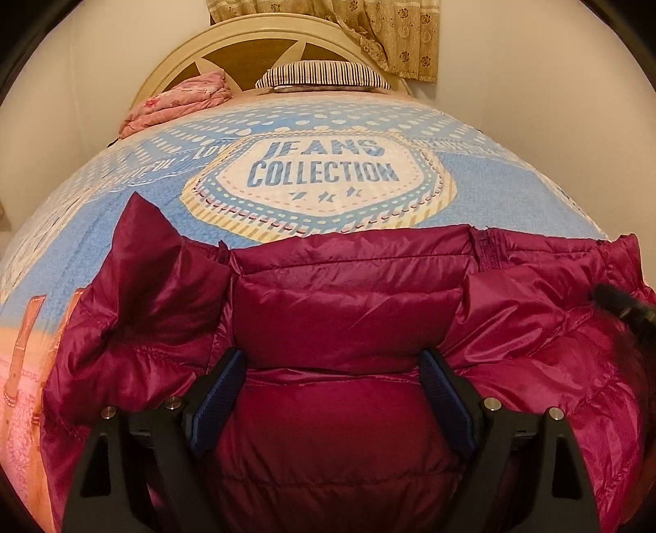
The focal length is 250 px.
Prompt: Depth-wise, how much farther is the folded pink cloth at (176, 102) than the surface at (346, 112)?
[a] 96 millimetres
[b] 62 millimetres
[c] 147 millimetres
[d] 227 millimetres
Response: [d] 227 millimetres

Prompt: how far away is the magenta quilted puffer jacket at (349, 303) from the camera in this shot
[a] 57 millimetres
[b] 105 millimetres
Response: [b] 105 millimetres

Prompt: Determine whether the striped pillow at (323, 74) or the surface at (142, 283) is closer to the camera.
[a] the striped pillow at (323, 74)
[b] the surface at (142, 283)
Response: [b] the surface at (142, 283)

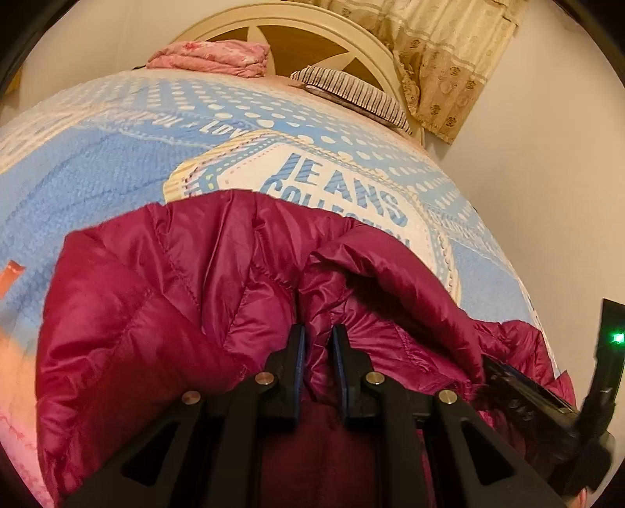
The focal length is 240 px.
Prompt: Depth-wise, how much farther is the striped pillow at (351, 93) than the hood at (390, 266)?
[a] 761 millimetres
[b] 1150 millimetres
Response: [a] 761 millimetres

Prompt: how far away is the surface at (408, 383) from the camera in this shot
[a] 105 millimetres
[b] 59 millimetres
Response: [a] 105 millimetres

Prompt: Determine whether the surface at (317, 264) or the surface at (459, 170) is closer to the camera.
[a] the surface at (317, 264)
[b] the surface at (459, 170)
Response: [a] the surface at (317, 264)

